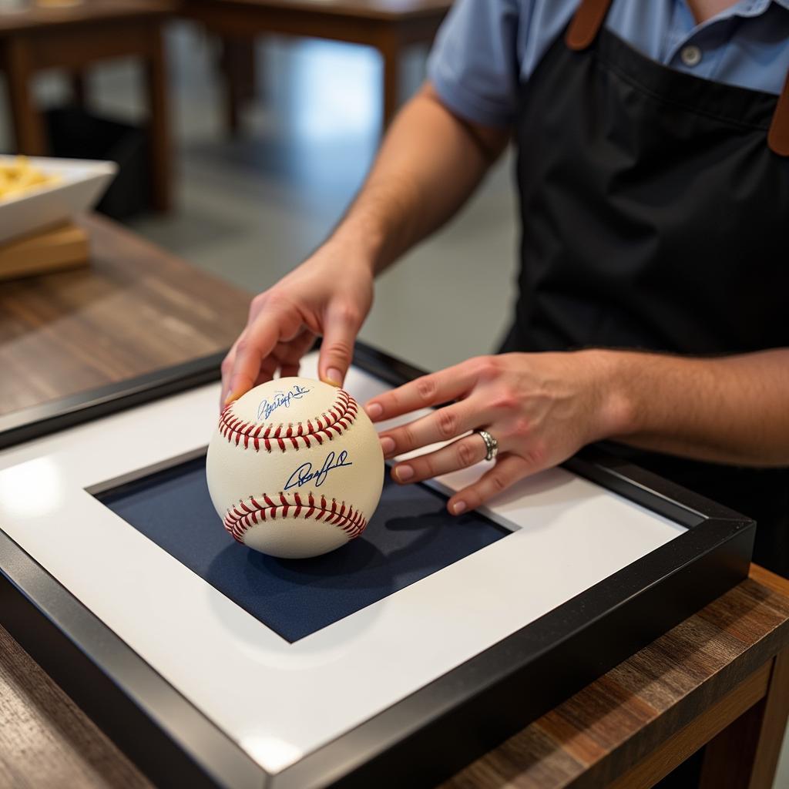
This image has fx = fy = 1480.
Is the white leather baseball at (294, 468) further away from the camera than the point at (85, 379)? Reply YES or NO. NO
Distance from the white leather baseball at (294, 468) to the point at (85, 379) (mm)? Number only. 233
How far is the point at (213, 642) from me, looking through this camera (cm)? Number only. 59.2
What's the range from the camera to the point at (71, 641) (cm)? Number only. 57.9
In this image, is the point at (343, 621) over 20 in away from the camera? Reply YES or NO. YES
